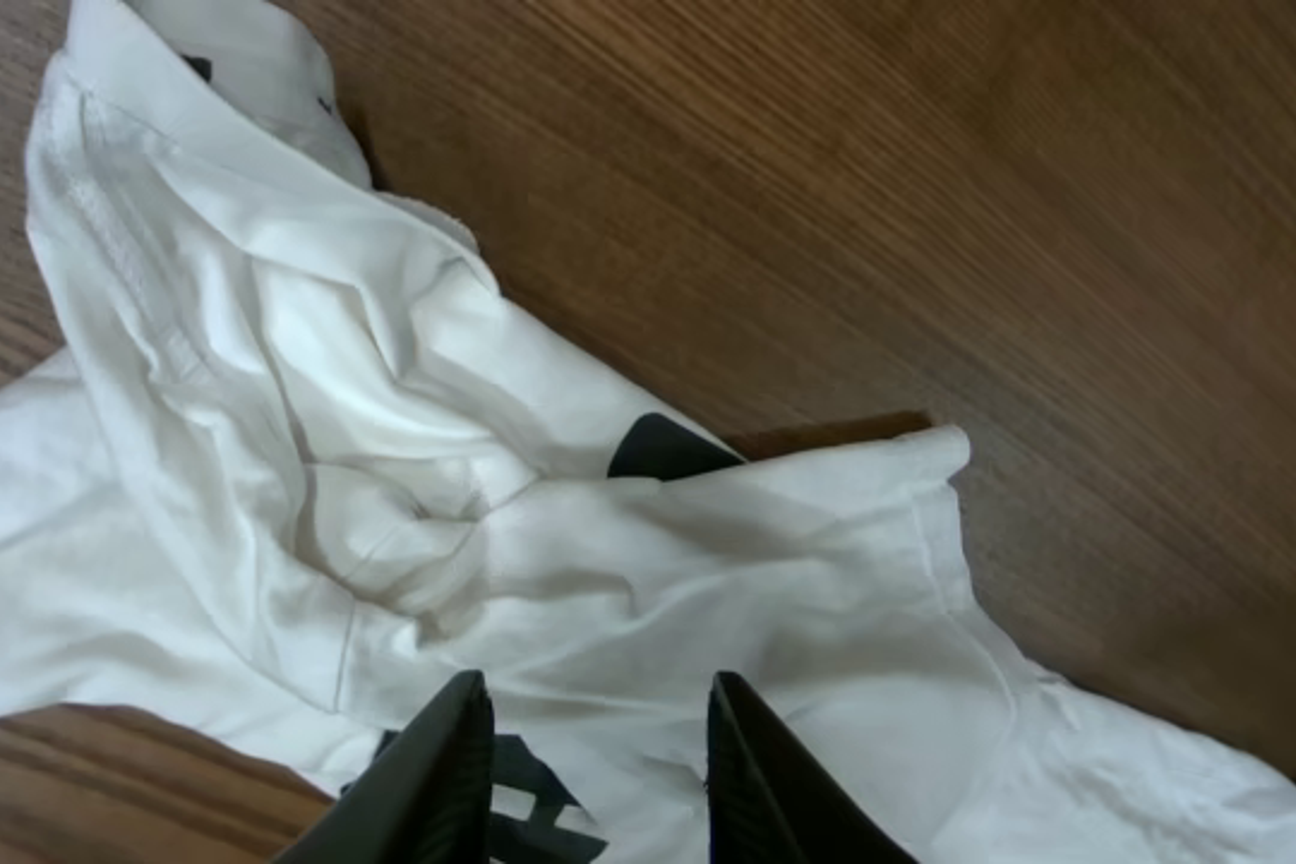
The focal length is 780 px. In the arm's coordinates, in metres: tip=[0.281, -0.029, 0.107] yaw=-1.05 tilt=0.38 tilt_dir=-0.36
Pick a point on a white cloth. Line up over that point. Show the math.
White cloth: at (277, 512)
Where the gripper would land: (472, 470)
Error right in the picture ≈ -0.046 m
Error up in the picture ≈ -0.004 m
Picture right, in the arm's axes = (cos(yaw), sin(yaw)) = (cos(-1.05), sin(-1.05)) = (0.498, -0.867)
Picture up, in the arm's axes = (-sin(yaw), cos(yaw)) = (0.867, 0.498)
Move = error right · picture right + error up · picture up = -0.046 · (0.498, -0.867) + (-0.004) · (0.867, 0.498) = (-0.026, 0.038) m
Target = tip + move = (0.281, -0.029) + (-0.026, 0.038) = (0.255, 0.009) m
Length of the move = √((-0.026)² + 0.038²) = 0.046 m
Already lined up (within 0.02 m)? 0.046 ≥ 0.02, so no
